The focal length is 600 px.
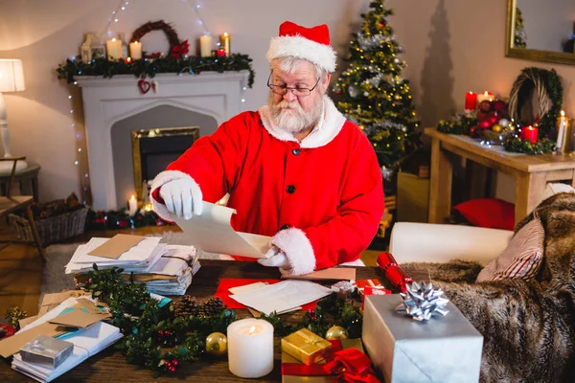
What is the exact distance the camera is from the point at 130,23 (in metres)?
4.86

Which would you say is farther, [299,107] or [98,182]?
[98,182]

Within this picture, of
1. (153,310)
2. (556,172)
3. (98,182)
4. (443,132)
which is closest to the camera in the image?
(153,310)

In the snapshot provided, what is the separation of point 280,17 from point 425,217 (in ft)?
7.04

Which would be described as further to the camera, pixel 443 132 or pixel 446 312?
pixel 443 132

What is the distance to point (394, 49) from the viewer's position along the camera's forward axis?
4.55m

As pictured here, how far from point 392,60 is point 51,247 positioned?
2882 mm

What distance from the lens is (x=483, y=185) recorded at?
4.50m

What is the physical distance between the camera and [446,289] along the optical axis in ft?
5.56

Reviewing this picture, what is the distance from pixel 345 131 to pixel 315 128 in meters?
0.12

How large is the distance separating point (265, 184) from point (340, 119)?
39 cm

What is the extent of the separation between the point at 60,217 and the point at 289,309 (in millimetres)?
3276

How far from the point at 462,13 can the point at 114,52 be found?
2719 millimetres

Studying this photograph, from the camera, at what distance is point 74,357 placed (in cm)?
132

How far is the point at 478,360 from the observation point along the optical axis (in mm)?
1129

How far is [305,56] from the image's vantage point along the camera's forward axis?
2148 millimetres

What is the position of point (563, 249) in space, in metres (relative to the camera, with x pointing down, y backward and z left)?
(0.18, -1.82, -0.84)

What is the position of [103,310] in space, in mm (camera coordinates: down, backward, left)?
(304, -1515, 467)

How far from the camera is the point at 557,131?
3385 millimetres

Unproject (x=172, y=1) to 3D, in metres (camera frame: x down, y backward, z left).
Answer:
(-1.57, -4.91, 0.95)

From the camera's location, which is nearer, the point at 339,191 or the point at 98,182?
the point at 339,191

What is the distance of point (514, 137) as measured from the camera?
11.1ft

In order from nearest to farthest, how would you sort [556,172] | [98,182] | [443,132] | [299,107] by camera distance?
[299,107], [556,172], [443,132], [98,182]
